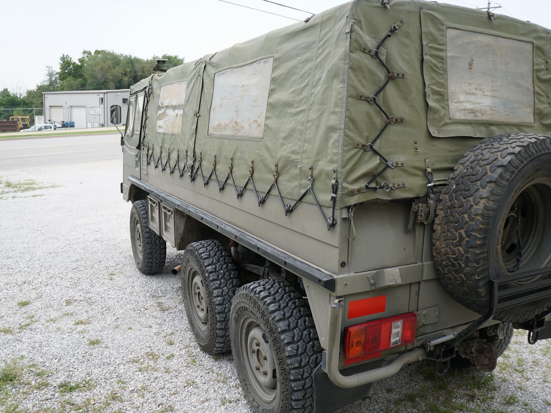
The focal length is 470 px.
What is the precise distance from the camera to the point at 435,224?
2.71m

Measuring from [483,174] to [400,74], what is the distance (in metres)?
0.72

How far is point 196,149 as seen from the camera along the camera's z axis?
14.5 ft

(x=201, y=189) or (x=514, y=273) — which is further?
(x=201, y=189)

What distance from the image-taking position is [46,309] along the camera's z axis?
522cm

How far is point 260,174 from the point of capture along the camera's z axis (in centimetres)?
334

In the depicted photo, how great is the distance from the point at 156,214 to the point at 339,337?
12.3 ft

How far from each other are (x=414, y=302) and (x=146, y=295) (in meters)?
3.72

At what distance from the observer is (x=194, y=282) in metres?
4.43

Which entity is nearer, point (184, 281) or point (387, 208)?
point (387, 208)

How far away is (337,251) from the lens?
8.33ft

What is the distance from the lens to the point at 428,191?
2719 mm

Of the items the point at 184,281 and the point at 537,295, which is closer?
the point at 537,295

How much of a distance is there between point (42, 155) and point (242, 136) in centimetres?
2018

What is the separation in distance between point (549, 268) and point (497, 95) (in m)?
1.13

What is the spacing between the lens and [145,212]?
6.22 metres

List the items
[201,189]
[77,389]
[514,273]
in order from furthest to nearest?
[201,189], [77,389], [514,273]

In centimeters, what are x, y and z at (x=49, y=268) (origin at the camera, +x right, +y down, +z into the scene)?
(-312, 86, 662)

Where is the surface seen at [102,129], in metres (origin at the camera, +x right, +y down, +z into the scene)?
(-15.35, -6.84, 42.31)

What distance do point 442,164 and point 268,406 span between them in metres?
1.95

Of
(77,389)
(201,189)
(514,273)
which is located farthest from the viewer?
(201,189)

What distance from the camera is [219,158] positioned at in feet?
13.0

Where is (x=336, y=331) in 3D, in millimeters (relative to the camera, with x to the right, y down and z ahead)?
(316, 645, 2438)
